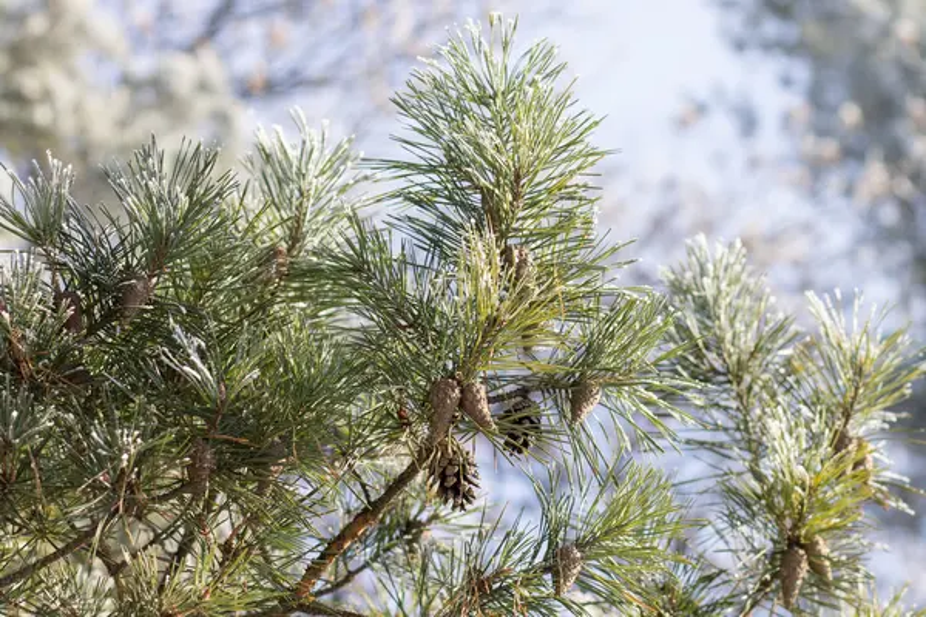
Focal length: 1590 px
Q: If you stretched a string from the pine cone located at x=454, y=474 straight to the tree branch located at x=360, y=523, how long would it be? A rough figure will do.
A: 3 in
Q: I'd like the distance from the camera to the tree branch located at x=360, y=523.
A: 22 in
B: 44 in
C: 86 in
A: B
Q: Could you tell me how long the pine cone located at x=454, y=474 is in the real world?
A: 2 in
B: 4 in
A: A
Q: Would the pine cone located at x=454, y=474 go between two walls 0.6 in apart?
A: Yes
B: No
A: B
